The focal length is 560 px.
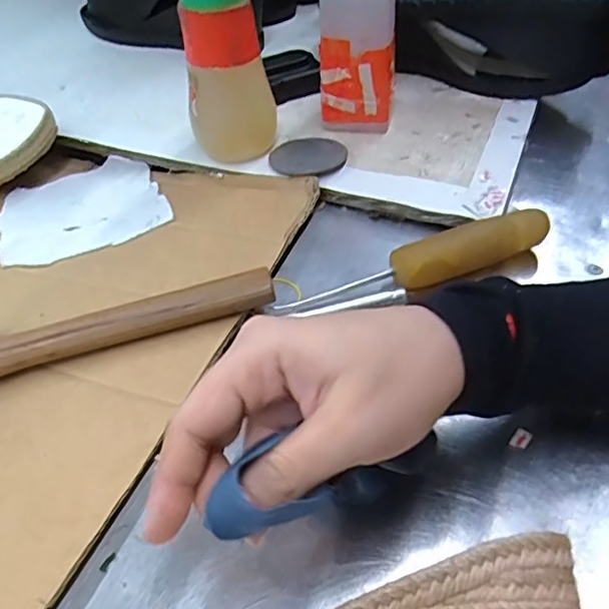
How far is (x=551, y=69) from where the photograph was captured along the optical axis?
446 mm

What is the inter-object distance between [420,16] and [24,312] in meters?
0.369

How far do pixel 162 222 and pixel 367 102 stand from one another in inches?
7.06

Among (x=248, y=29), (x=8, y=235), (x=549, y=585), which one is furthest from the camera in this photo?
(x=8, y=235)

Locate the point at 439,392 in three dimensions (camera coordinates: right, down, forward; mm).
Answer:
(47, 30, 195)

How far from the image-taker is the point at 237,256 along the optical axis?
374 mm

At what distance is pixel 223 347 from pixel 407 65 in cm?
32.6

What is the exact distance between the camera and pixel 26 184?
0.478 meters

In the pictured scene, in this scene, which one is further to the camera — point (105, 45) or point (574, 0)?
point (105, 45)

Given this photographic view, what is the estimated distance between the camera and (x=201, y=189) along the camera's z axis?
435mm

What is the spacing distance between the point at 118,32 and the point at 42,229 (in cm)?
29.1

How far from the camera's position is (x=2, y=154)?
17.13 inches

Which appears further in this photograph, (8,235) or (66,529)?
(8,235)

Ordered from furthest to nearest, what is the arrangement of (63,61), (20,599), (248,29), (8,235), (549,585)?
1. (63,61)
2. (8,235)
3. (248,29)
4. (20,599)
5. (549,585)

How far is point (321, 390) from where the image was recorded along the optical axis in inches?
7.62

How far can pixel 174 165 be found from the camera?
44.9 cm

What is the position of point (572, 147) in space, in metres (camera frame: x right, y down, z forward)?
(0.215, -0.126, 0.450)

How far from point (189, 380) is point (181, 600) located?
0.105 meters

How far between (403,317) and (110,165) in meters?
0.366

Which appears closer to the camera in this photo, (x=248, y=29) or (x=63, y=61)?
(x=248, y=29)

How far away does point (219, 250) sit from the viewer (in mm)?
380

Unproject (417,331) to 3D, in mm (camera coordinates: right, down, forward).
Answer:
(40, 9, 201)

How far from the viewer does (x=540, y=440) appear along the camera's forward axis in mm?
277
